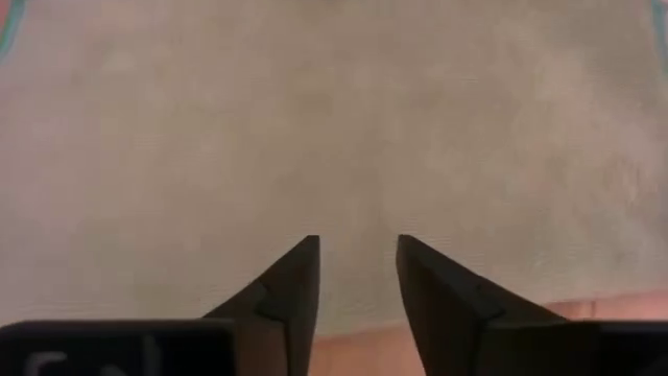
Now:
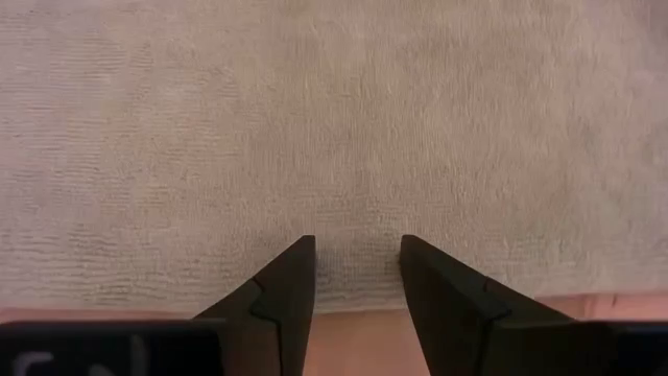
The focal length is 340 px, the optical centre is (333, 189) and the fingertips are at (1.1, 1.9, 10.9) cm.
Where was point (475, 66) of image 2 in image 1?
[466, 111]
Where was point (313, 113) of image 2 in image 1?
[327, 154]
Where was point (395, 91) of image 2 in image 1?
[398, 134]
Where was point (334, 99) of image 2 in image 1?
[345, 142]
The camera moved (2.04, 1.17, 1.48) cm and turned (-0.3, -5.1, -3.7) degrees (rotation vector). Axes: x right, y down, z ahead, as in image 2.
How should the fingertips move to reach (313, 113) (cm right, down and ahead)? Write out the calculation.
Match in image 1: (327, 154)
Lens distortion: small
Without the rotation = (327, 154) rotated by (0.3, 5.1, 3.7) degrees = (360, 153)
Parallax in x = 360 − 313 = 47 px
Pixels from centre = 360 − 333 = 27 px
Depth = (focal length × move right − pixels from centre × move ahead) ÷ parallax = (340 × 2.04 − 27 × 1.48) ÷ 47 = (693.6 − 39.96) ÷ 47 = 653.64 ÷ 47 = 13.9 cm
Right of the camera = (x − centre x) × depth ÷ focal length = (313 − 333) × 13.9 ÷ 340 = -0.8 cm
Down from the camera = (y − centre y) × depth ÷ focal length = (113 − 189) × 13.9 ÷ 340 = -3.1 cm
From the fingertips = (right, down, depth) − fingertips = (-0.8, -3.1, 13.9) − (1.1, 1.9, 10.9) = (-1.9, -5.0, 3.0) cm
Between the fingers? no
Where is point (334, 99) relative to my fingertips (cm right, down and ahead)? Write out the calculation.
Match in image 1: (345, 142)
Lens distortion: small
Without the rotation = (345, 142) rotated by (0.3, 5.1, 3.7) degrees = (379, 142)
Parallax in x = 379 − 334 = 45 px
Pixels from centre = 379 − 333 = 46 px
Depth = (focal length × move right − pixels from centre × move ahead) ÷ parallax = (340 × 2.04 − 46 × 1.48) ÷ 45 = (693.6 − 68.08) ÷ 45 = 625.52 ÷ 45 = 13.9 cm
Right of the camera = (x − centre x) × depth ÷ focal length = (334 − 333) × 13.9 ÷ 340 = 0.0 cm
Down from the camera = (y − centre y) × depth ÷ focal length = (99 − 189) × 13.9 ÷ 340 = -3.7 cm
From the fingertips = (right, down, depth) − fingertips = (0.0, -3.7, 13.9) − (1.1, 1.9, 10.9) = (-1.1, -5.6, 3.0) cm
Between the fingers? no
